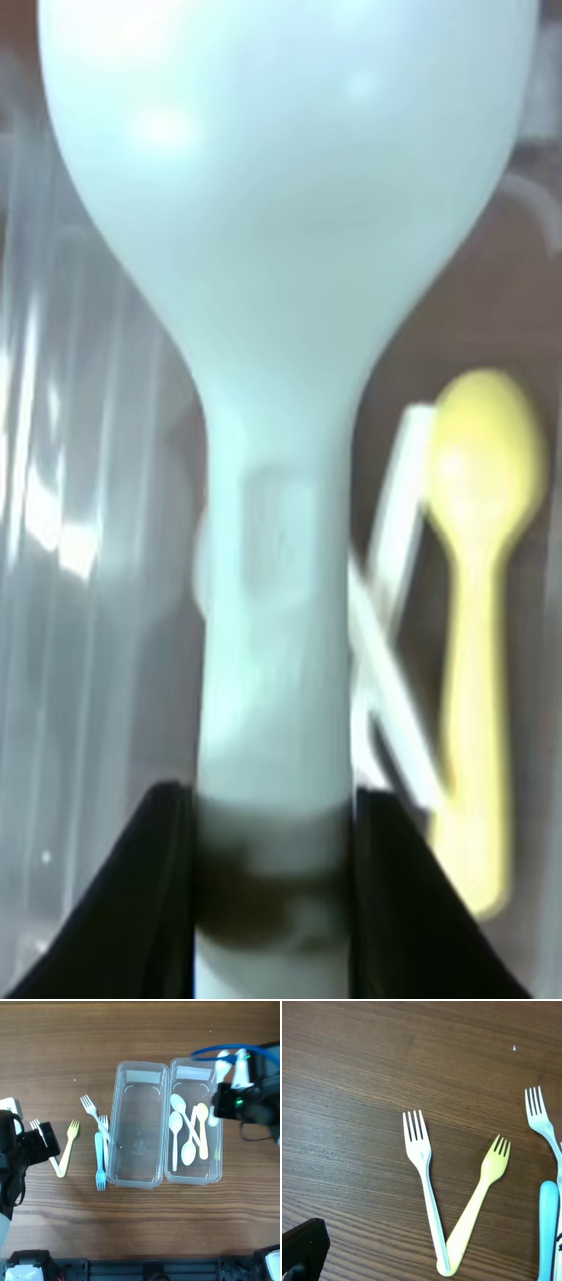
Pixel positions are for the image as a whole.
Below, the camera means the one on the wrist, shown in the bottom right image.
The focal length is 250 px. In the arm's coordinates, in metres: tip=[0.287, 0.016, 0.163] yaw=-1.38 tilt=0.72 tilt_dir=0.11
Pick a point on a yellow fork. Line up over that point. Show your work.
Yellow fork: at (479, 1195)
Where the gripper would land: (436, 1216)
Gap right in the picture ≈ 0.046 m
Gap up in the picture ≈ 0.021 m
Picture right, in the arm's axes = (cos(yaw), sin(yaw)) = (cos(-1.38), sin(-1.38)) = (0.190, -0.982)
Picture up, in the arm's axes = (-sin(yaw), cos(yaw)) = (0.982, 0.190)
Move = gap right × picture right + gap up × picture up = 0.046 × (0.190, -0.982) + 0.021 × (0.982, 0.190) = (0.029, -0.041) m
Target = tip + move = (0.287, 0.016) + (0.029, -0.041) = (0.316, -0.025) m
Length of the move = √(0.029² + (-0.041)²) = 0.050 m
Lined up before the move (within 0.02 m)? 0.050 ≥ 0.02, so no
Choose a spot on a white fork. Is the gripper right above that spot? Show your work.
White fork: at (425, 1180)
Where the gripper would land: (436, 1216)
Gap right in the picture ≈ -0.012 m
Gap up in the picture ≈ 0.036 m
Picture right, in the arm's axes = (cos(yaw), sin(yaw)) = (cos(-1.38), sin(-1.38)) = (0.190, -0.982)
Picture up, in the arm's axes = (-sin(yaw), cos(yaw)) = (0.982, 0.190)
Move = gap right × picture right + gap up × picture up = -0.012 × (0.190, -0.982) + 0.036 × (0.982, 0.190) = (0.033, 0.019) m
Target = tip + move = (0.287, 0.016) + (0.033, 0.019) = (0.320, 0.035) m
Length of the move = √(0.033² + 0.019²) = 0.038 m
Lined up (within 0.02 m)? 0.038 ≥ 0.02, so no
